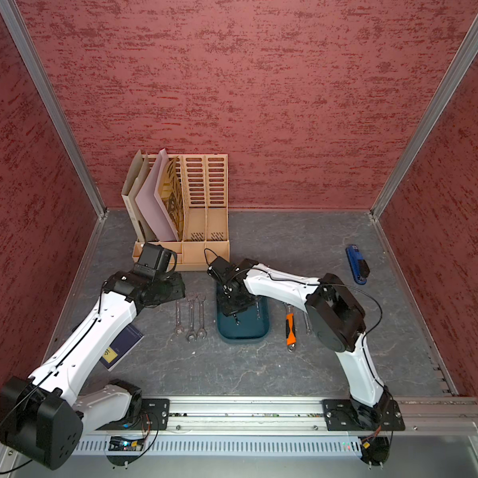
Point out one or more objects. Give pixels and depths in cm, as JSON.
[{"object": "silver open end wrench", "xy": [202, 332], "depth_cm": 89.7}, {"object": "aluminium front rail frame", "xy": [199, 427], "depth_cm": 74.6}, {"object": "pink file folder", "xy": [154, 213], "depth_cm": 95.0}]
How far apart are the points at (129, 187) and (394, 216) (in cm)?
100.5
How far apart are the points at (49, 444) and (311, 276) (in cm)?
85.4
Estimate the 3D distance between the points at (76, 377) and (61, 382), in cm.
2.1
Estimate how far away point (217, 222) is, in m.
1.193
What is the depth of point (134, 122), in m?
0.958
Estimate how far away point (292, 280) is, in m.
0.592
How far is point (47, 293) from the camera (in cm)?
90.4
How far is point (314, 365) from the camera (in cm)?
84.1
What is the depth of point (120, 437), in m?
0.739
